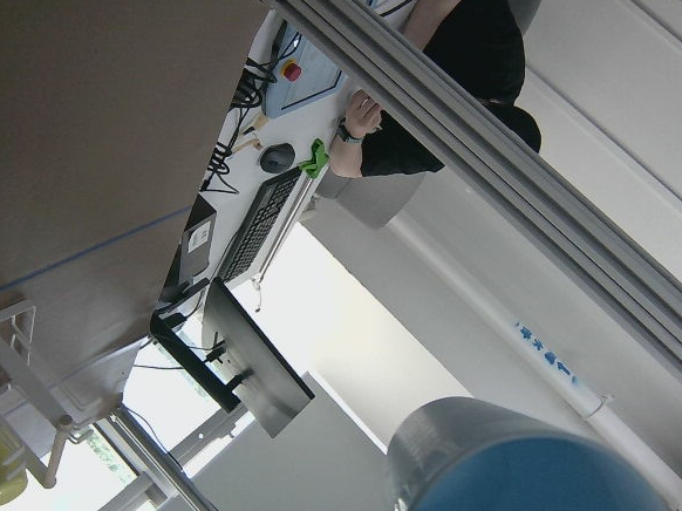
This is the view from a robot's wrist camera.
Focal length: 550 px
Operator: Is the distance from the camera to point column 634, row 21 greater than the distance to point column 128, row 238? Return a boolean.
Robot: True
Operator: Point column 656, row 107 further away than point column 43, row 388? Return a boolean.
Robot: True
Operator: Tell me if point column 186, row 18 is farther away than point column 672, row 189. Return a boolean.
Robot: False
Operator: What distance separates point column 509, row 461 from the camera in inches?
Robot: 8.1
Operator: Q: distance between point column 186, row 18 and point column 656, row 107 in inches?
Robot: 83.2
